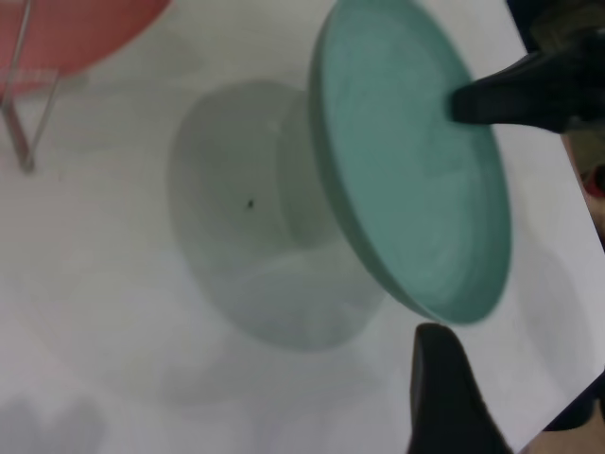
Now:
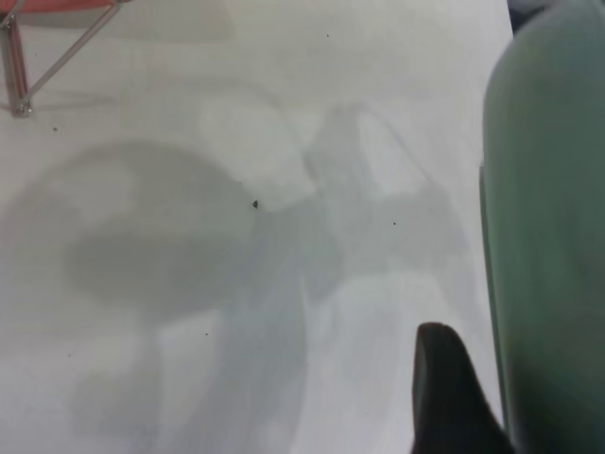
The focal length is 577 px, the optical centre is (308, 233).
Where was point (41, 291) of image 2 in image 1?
[71, 308]
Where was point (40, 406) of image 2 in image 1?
[87, 398]
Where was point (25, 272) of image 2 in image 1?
[55, 295]
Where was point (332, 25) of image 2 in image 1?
[296, 29]
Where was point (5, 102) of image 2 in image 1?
[15, 162]
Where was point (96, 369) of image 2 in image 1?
[129, 363]
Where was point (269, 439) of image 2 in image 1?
[297, 402]
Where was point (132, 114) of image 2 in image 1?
[122, 151]
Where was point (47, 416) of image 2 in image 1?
[94, 405]
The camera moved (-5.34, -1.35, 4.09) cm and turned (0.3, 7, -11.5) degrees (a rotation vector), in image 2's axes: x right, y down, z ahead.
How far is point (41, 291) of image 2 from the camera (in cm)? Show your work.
Match in image 1: (71, 308)
Lens distortion: small
With the camera's turn undone = (71, 308) rotated by (-0.3, -7, 11.5) degrees = (-27, 257)
Disparity in x = -27 - 41 = -68 px
Pixels from centre = -27 - 308 = -335 px
Depth = (focal length · move right - pixels from centre · move ahead) / disparity = (577 · (-5.34) - (-335) · 4.09) / (-68) = (-3081.18 - (-1370.15)) / (-68) = -1711.03 / (-68) = 25.2 cm
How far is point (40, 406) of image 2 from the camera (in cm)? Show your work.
Match in image 1: (87, 398)
Lens distortion: small
With the camera's turn undone = (87, 398) rotated by (-0.3, -7, 11.5) degrees = (-30, 354)
Disparity in x = -30 - 40 = -70 px
Pixels from centre = -30 - 308 = -338 px
Depth = (focal length · move right - pixels from centre · move ahead) / disparity = (577 · (-5.34) - (-338) · 4.09) / (-70) = (-3081.18 - (-1382.42)) / (-70) = -1698.76 / (-70) = 24.3 cm
